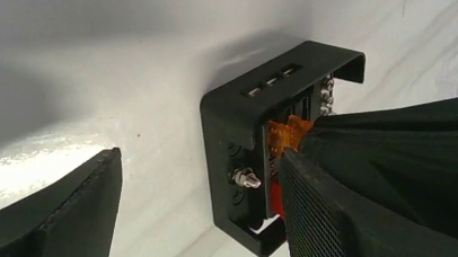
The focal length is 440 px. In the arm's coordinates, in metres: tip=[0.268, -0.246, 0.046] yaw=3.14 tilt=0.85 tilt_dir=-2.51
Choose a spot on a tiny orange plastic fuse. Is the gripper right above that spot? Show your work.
Tiny orange plastic fuse: at (283, 135)
Spot straight below the gripper: (121, 118)
Offset right in the picture ≈ 0.063 m
Offset up in the picture ≈ -0.018 m
Picture right, in the arm's axes = (cos(yaw), sin(yaw)) = (cos(3.14), sin(3.14)) = (-1.000, 0.002)
Picture up, in the arm's axes = (-sin(yaw), cos(yaw)) = (-0.002, -1.000)
Move = offset right × picture right + offset up × picture up = 0.063 × (-1.000, 0.002) + (-0.018) × (-0.002, -1.000) = (-0.063, 0.018) m
Goal = tip + move = (0.268, -0.246) + (-0.063, 0.018) = (0.205, -0.228) m
Distance to move = √((-0.063)² + 0.018²) = 0.066 m
Lined up (within 0.02 m)? 0.066 ≥ 0.02, so no
